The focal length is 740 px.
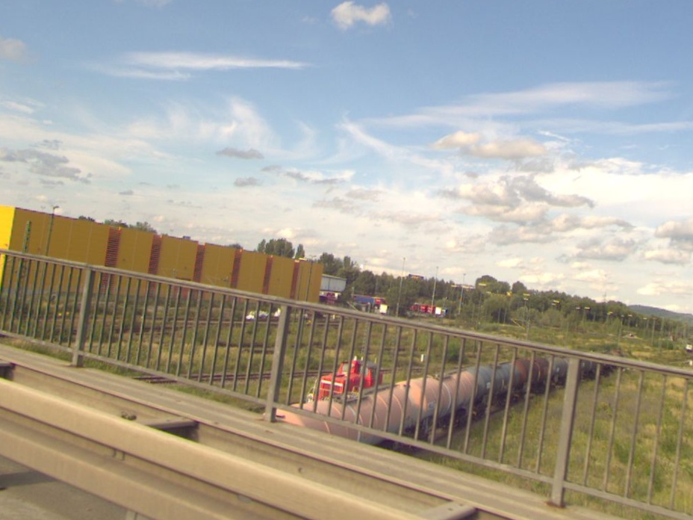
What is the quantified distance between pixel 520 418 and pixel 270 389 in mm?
22297

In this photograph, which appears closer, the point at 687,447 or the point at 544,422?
the point at 687,447

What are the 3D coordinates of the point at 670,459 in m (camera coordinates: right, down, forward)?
(23.36, 13.79, 51.69)

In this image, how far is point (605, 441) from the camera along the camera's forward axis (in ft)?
190

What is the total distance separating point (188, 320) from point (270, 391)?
55.3m

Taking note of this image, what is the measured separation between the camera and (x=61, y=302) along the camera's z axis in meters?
7.79

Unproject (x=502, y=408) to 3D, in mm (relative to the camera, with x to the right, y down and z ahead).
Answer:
(15539, 14081, 71882)

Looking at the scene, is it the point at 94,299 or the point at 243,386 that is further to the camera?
the point at 243,386

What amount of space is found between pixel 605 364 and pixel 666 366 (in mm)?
389

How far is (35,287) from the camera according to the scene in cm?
796

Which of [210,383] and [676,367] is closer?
[676,367]

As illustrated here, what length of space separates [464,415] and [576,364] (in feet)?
180

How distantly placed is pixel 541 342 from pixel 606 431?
60.7m

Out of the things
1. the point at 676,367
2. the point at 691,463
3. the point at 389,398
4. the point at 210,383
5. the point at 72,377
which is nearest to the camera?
the point at 676,367

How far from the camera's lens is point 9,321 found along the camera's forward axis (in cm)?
824

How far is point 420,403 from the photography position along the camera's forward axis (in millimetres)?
46381

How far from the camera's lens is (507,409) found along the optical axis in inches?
2833

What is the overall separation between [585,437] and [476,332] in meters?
58.4

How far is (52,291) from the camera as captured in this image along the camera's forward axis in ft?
25.7

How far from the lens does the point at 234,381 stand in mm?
66495

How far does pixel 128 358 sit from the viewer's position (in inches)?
278

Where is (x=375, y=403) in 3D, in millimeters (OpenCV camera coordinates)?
(1565, 7274, 38848)

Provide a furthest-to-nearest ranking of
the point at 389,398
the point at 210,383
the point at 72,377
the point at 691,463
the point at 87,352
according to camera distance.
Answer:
the point at 210,383 → the point at 72,377 → the point at 691,463 → the point at 389,398 → the point at 87,352
